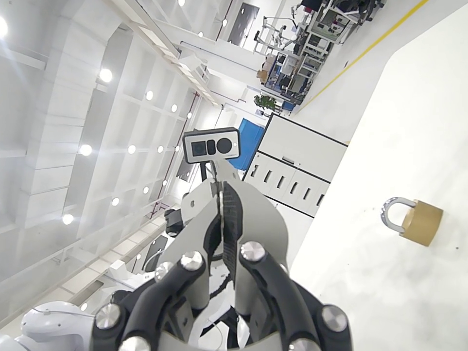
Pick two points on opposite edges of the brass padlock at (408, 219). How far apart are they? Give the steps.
Physical size ≈ 4.3 cm
Edge pixels: (403, 236), (416, 200)
Apparent size = sqrt((416 - 403)^2 + (236 - 200)^2) = 38 px
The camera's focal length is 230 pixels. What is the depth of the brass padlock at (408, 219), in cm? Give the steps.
Depth = focal length * physical size / apparent size = 230 * 4.3 / 38 = 26.0 cm
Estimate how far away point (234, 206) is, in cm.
11.1
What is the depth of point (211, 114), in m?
6.397
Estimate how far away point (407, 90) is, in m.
0.401
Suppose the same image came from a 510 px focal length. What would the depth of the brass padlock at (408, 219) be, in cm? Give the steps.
Depth = focal length * physical size / apparent size = 510 * 4.3 / 38 = 57.7 cm
